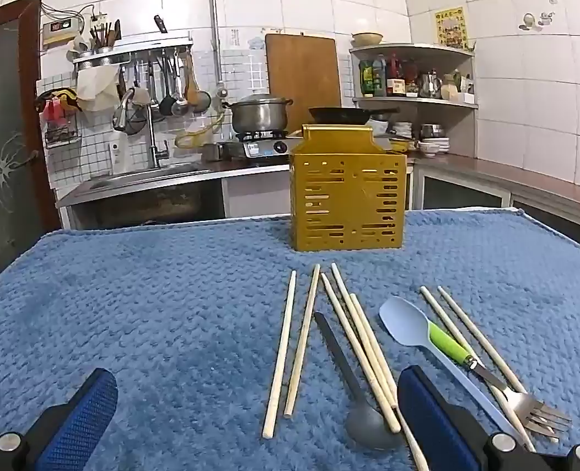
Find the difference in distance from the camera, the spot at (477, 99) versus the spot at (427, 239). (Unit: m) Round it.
approximately 1.2m
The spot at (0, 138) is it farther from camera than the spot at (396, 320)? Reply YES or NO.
YES
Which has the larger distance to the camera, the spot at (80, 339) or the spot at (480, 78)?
the spot at (480, 78)
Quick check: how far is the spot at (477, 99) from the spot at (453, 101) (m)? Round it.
approximately 0.2m
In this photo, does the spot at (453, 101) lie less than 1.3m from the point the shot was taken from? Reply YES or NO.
NO
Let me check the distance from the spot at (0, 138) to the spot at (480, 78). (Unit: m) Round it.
approximately 2.6m
